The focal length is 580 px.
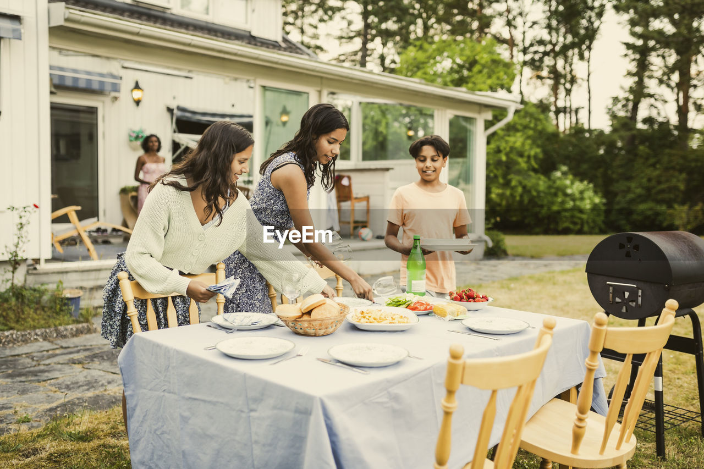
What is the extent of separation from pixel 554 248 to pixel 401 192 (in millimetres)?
12714

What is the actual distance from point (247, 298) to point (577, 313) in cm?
520

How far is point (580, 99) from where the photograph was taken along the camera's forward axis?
2612 cm

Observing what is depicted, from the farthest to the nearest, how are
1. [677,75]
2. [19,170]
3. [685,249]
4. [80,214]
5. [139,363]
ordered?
[677,75], [80,214], [19,170], [685,249], [139,363]

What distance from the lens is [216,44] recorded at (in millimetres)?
7074

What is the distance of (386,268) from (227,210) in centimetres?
723

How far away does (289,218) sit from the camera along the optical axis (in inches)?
116

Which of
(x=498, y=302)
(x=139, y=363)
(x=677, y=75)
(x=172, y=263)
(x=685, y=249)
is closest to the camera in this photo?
(x=139, y=363)

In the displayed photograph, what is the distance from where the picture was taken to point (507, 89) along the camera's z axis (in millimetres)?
19969

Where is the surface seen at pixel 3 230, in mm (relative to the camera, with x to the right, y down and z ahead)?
(-3579, -40, 5965)

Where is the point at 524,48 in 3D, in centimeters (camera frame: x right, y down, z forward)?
(744, -805, 2506)

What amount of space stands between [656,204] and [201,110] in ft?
57.3

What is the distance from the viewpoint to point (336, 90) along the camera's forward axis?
9031mm

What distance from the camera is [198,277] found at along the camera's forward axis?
282 centimetres

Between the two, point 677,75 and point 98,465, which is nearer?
point 98,465

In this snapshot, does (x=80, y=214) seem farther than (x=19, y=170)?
Yes

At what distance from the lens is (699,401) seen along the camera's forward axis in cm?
349

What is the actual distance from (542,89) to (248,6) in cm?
1915

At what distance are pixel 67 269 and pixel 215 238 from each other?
440 centimetres

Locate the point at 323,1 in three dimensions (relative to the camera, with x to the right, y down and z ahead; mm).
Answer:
(-1091, -8788, 21938)

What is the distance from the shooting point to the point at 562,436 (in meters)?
2.37

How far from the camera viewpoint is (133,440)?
227 centimetres
